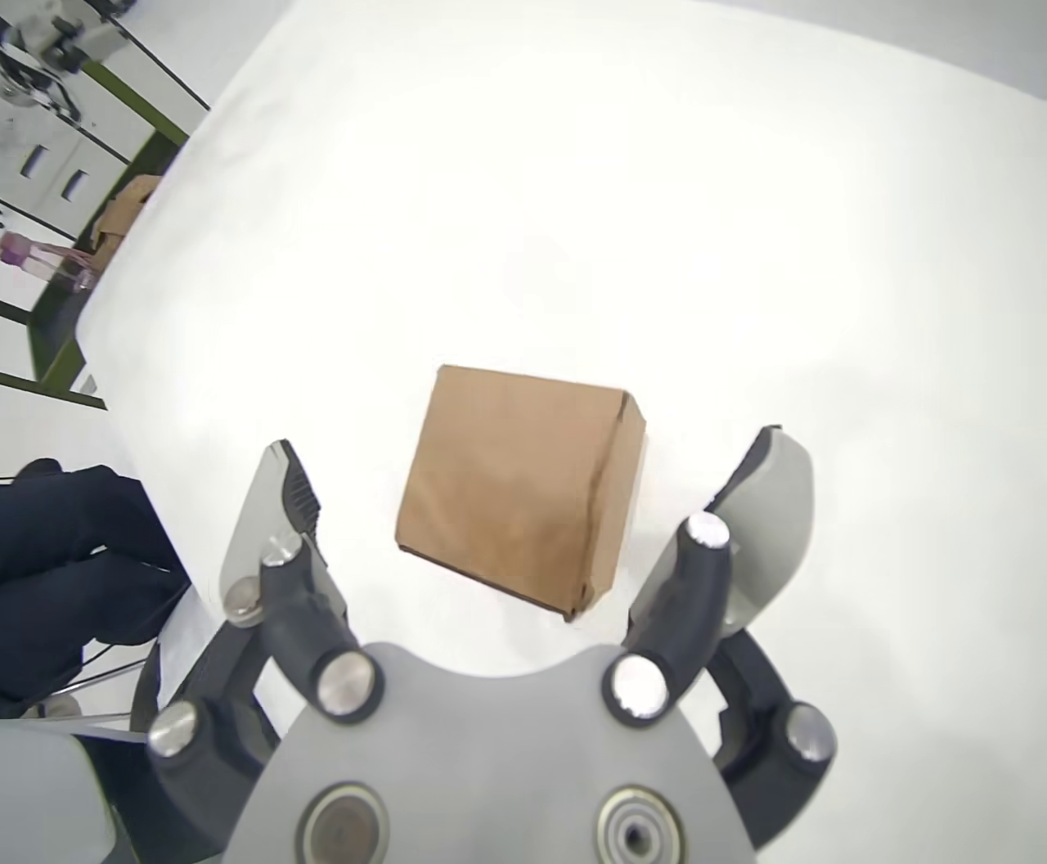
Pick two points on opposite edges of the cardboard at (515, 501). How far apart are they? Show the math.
Physical size ≈ 7.7 cm
Edge pixels: (497, 586), (542, 379)
Size in the image = √((542 − 497)² + (586 − 379)²) = 212 px
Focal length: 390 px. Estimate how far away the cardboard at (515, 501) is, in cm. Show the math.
Depth = focal length × physical size ÷ size in the image = 390 × 7.7 ÷ 212 = 14.2 cm
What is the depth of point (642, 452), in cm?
21.0
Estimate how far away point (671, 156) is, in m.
0.237
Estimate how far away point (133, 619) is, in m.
0.612
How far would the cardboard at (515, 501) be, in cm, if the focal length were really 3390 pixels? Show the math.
Depth = focal length × physical size ÷ size in the image = 3390 × 7.7 ÷ 212 = 123.1 cm
